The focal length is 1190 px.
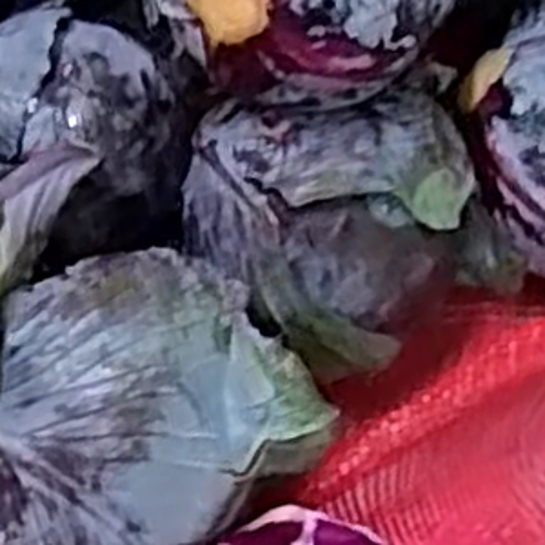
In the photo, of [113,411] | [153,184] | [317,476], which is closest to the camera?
[113,411]

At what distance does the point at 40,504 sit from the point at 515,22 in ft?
1.015

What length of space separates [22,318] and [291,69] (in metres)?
0.147

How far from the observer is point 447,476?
548 millimetres

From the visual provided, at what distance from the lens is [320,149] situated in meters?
0.507

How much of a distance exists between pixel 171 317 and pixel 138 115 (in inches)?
4.51

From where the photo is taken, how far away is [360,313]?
51.6 centimetres

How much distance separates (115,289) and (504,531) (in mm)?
214

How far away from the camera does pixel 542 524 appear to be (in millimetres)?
549

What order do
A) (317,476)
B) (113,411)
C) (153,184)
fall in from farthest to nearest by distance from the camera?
(153,184) → (317,476) → (113,411)

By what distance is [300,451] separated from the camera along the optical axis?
0.467 meters

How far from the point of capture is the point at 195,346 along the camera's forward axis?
0.464 meters

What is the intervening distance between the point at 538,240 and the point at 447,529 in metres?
0.140

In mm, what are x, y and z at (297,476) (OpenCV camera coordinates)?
(10, 84, 494)

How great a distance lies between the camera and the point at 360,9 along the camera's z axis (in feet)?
1.531

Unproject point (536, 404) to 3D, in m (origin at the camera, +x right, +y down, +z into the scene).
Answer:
(0.120, 0.060, 0.551)

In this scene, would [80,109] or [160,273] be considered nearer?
[160,273]

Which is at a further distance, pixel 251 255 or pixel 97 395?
pixel 251 255

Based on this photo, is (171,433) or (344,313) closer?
(171,433)

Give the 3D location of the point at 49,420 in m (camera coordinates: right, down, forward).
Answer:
(-0.084, 0.056, 0.447)

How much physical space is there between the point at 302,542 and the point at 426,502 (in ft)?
0.296

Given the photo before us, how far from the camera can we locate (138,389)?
17.63 inches

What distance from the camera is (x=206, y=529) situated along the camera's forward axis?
0.452m
